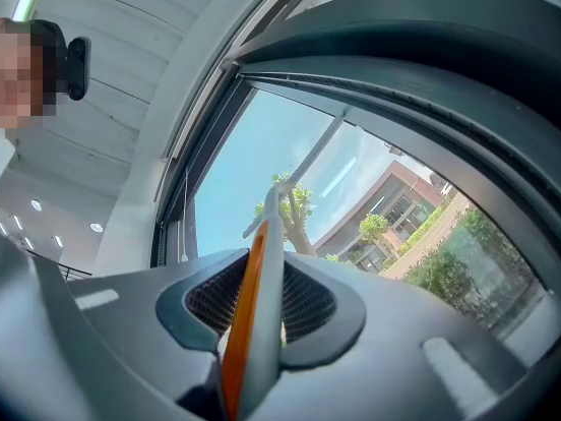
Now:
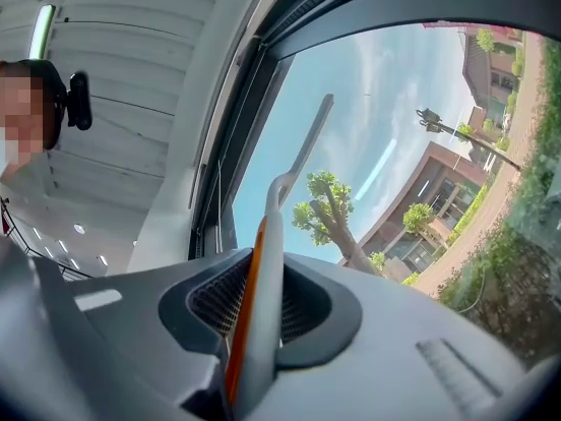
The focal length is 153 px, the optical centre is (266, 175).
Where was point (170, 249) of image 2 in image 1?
[135, 240]
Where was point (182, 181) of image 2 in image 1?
[150, 172]
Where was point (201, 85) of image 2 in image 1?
[181, 80]
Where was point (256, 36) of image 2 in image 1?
[237, 63]
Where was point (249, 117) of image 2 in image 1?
[219, 133]
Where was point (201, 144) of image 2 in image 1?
[172, 137]
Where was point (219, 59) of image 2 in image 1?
[203, 58]
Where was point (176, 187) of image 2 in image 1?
[143, 178]
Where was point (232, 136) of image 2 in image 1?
[201, 148]
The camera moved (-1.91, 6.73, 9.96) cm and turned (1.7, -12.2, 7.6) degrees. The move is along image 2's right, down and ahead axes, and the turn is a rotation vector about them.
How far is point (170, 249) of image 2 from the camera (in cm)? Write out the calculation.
In image 1: (135, 240)
Lens distortion: too large to triangulate
Depth by eye ≈ 57.5 cm
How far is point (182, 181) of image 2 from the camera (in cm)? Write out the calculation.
In image 1: (150, 172)
Lens distortion: too large to triangulate
Depth by eye ≈ 100.8 cm
